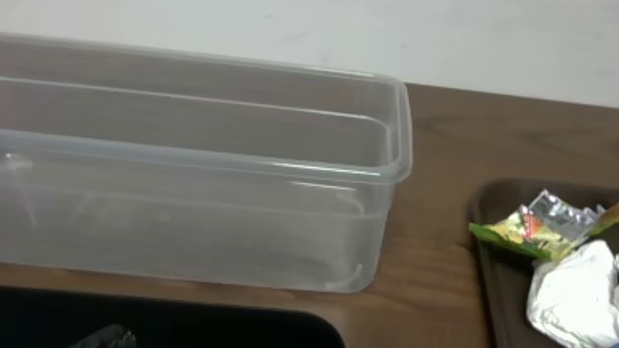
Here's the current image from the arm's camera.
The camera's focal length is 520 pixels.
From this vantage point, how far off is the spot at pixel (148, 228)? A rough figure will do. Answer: It's about 31 cm away.
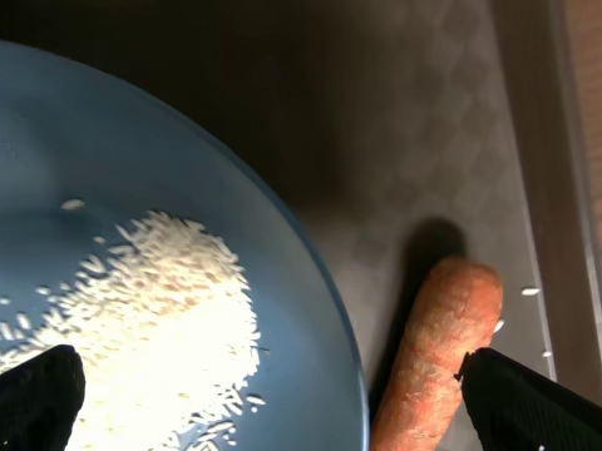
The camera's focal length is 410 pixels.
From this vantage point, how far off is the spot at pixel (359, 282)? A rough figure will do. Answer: It's about 15 cm away.
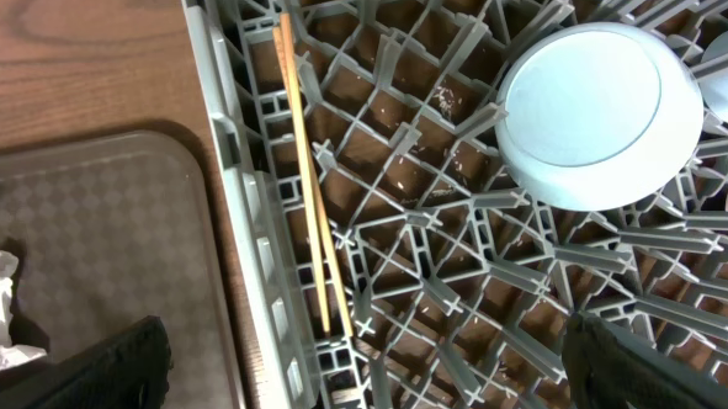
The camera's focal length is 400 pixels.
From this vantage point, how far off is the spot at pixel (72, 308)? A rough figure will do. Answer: It's about 31 cm away.
